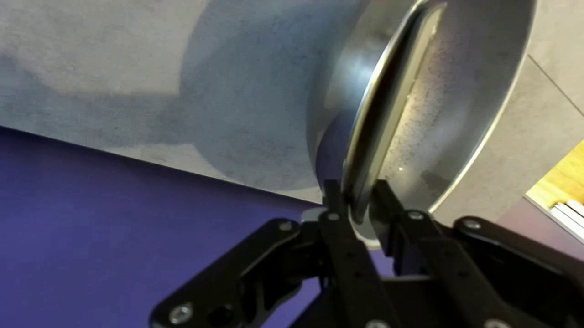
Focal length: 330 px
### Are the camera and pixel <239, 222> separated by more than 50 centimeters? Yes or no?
No

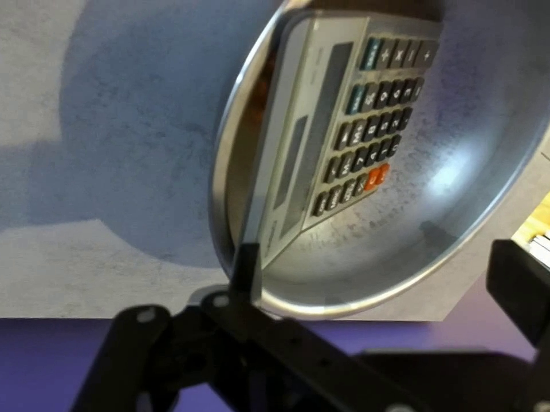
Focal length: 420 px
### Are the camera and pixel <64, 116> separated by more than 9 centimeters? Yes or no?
Yes

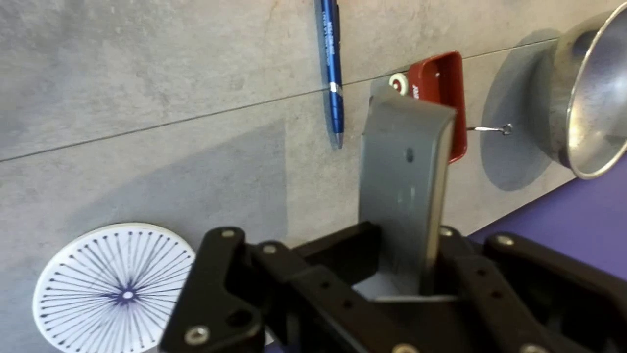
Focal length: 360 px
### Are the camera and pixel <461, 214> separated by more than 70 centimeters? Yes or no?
No

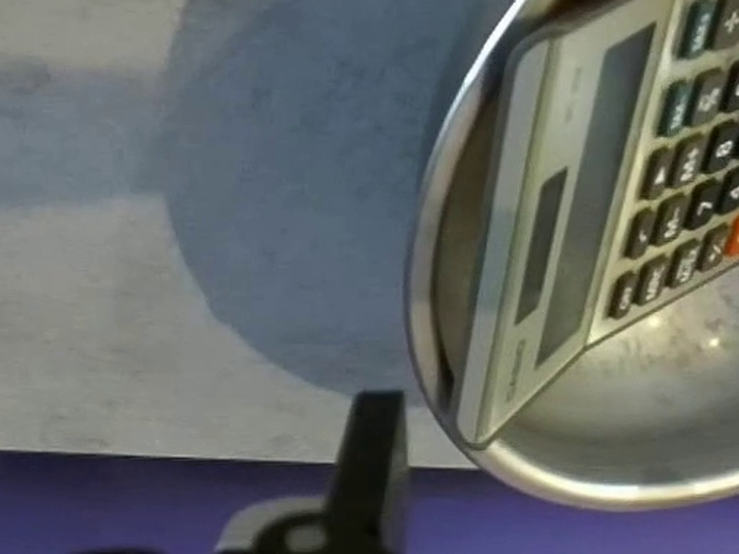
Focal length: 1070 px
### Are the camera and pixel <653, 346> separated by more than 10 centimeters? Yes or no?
Yes

